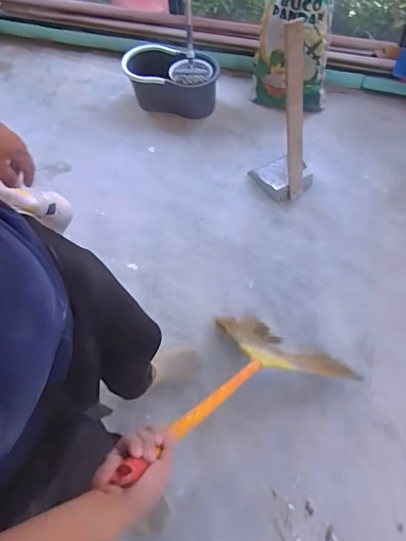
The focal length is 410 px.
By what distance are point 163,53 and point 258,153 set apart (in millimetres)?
676

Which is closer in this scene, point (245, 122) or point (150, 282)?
point (150, 282)

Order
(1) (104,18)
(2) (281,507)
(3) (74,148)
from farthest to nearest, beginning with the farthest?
(1) (104,18) → (3) (74,148) → (2) (281,507)

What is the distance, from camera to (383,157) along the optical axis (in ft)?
5.53

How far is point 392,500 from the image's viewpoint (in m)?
1.19

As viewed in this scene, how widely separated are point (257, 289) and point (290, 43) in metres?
0.82

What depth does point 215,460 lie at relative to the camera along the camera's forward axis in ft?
4.21

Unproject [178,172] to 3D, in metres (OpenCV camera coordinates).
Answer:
(-0.100, -0.429, 1.767)

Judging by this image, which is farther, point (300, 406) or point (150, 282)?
point (150, 282)

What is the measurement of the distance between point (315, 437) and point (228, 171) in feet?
3.45

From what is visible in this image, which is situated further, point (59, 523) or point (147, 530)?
point (147, 530)

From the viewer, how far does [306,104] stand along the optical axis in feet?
5.76

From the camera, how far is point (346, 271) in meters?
1.51

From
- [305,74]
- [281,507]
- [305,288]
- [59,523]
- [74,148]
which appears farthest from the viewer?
[74,148]

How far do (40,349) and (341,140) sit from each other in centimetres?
167.9

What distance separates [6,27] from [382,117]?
2032 mm

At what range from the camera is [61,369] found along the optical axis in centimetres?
52.5

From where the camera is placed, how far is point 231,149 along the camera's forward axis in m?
1.79

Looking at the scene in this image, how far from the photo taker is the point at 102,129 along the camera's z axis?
6.182 ft

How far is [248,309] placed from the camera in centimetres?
147.4

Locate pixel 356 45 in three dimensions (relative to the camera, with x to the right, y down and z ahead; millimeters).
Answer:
(712, -1045, 1720)

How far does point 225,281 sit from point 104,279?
828 millimetres

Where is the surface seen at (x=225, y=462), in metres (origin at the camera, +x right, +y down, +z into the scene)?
(0.073, 0.527, 1.280)
